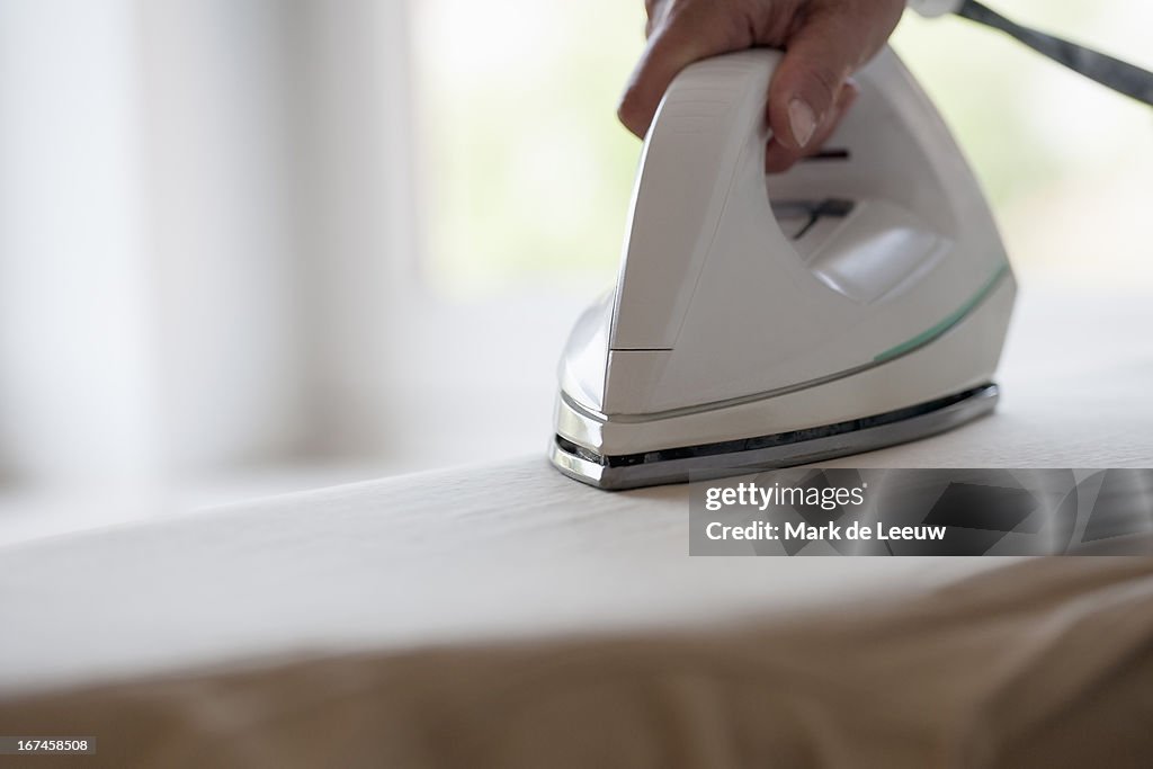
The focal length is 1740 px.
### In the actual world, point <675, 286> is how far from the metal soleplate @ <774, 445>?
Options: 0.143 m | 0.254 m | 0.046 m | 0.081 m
0.081 m

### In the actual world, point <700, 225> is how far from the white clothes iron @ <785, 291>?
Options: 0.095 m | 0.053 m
0.053 m

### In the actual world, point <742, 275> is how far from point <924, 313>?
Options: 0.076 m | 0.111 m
0.111 m

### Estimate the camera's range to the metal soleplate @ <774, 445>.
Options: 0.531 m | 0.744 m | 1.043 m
0.744 m

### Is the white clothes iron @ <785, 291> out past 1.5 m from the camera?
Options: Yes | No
No

